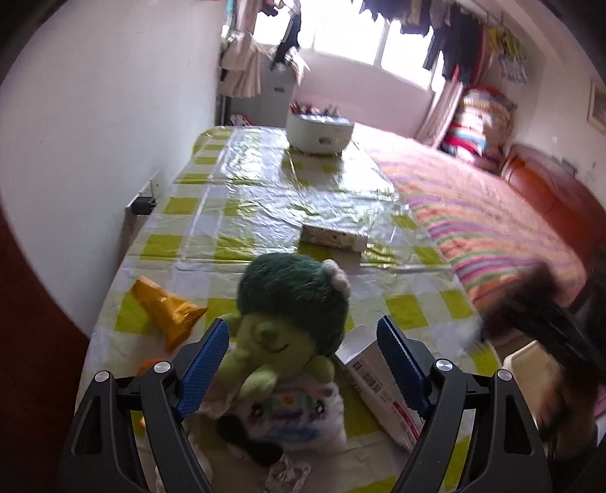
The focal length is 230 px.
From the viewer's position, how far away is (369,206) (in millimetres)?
476

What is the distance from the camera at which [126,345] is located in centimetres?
17.9

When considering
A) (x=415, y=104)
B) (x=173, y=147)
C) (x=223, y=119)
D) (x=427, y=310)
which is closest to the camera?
(x=427, y=310)

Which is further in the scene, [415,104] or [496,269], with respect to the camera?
[415,104]

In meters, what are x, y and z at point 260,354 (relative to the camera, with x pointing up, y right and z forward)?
(-0.063, -0.028, 0.142)

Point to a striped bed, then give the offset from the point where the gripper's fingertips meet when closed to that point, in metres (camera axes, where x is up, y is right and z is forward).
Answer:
(492, 212), offset (0.219, 0.777, 0.576)

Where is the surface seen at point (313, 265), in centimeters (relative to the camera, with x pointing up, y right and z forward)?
(-0.5, 0.7, 16.3)

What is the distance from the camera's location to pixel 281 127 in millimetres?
1827

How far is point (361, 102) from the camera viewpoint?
215.5cm

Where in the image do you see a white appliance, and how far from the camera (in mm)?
[320, 133], 591 mm

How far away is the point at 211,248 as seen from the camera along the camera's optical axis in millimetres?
305

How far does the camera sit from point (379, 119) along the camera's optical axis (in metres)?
2.306

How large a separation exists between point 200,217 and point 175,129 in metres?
0.679

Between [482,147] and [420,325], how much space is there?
2.567 m

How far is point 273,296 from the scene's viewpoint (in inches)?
5.95

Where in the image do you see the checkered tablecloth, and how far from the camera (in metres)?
[242, 212], 0.379 metres

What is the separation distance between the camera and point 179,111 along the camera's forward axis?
71.7 centimetres

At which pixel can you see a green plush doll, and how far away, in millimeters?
(292,303), 149 millimeters

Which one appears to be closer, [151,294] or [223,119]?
[151,294]

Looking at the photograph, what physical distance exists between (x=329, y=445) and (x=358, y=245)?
0.885 feet

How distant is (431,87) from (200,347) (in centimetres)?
327.4
